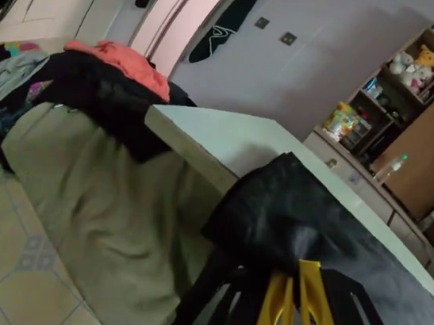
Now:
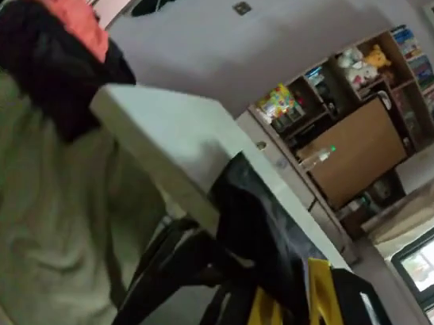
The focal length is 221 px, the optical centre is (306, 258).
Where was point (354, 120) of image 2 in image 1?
[421, 124]
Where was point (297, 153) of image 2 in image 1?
[370, 167]
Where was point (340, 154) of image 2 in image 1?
[414, 162]
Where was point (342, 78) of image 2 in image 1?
[399, 85]
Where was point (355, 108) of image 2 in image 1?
[419, 113]
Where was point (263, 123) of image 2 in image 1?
[330, 141]
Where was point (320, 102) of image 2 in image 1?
[384, 113]
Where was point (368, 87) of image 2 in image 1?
[427, 89]
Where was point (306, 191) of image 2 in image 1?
[383, 204]
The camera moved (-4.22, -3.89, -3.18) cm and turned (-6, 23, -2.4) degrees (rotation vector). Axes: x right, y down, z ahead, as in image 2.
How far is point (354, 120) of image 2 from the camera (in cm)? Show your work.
In image 1: (421, 124)
Lens distortion: too large to triangulate
Estimated depth ≈ 146.1 cm
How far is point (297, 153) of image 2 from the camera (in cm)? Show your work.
In image 1: (370, 167)
Lens distortion: too large to triangulate
Estimated depth ≈ 151.2 cm
